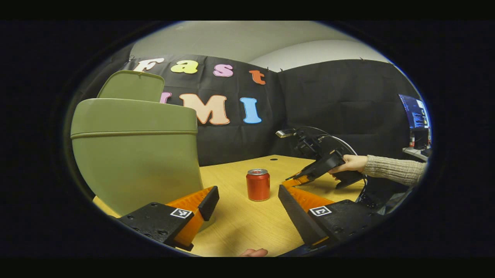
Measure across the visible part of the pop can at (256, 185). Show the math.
Actual size ≈ 5.9 cm
Edges: (246, 185), (270, 185)
Size in the image = 270 − 246 = 24 px
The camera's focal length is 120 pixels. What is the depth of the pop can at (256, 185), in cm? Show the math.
Distance = focal length × actual size ÷ size in the image = 120 × 5.9 ÷ 24 = 29.5 cm
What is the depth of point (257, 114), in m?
1.00
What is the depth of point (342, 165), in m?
0.23
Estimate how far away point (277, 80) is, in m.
1.17
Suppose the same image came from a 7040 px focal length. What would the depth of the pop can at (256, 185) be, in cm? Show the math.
Distance = focal length × actual size ÷ size in the image = 7040 × 5.9 ÷ 24 = 1730.7 cm
